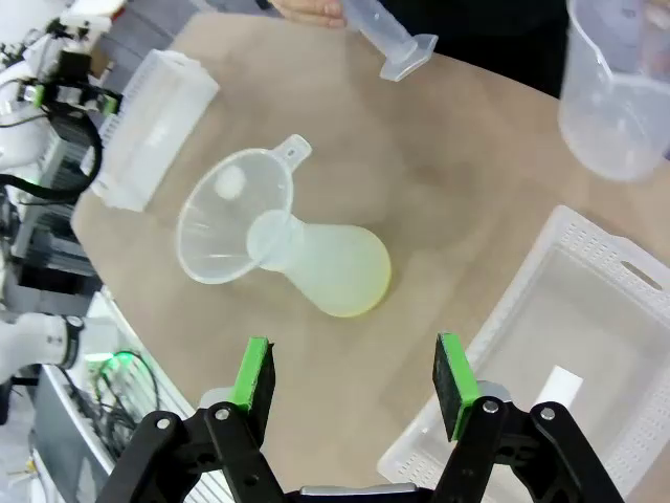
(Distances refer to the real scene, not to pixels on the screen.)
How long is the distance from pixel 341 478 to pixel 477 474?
38.3cm

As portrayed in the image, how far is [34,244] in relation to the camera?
56.79 inches

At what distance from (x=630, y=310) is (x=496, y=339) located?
5.99 inches

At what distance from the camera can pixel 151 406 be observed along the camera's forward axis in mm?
713

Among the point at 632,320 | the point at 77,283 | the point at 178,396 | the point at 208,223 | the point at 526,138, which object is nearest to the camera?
the point at 208,223

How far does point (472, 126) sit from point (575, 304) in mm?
235

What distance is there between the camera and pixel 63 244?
5.298 feet

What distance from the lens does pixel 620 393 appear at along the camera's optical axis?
0.959 ft

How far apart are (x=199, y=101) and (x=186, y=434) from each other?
0.622 m

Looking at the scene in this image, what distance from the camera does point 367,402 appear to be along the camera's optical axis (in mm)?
399

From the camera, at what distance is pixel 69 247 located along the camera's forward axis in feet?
5.409

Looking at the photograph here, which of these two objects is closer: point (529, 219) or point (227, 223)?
point (227, 223)

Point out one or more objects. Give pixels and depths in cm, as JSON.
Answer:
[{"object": "flask", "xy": [324, 263], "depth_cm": 31.7}]

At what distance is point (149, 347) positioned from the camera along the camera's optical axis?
55.5cm

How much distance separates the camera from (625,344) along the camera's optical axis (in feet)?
0.988

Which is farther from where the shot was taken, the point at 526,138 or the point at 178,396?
the point at 178,396

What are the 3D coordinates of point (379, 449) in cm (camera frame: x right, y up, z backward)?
(4.7, -21.4, -38.3)

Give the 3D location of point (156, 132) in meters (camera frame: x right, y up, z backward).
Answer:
(-0.302, 0.206, -0.560)
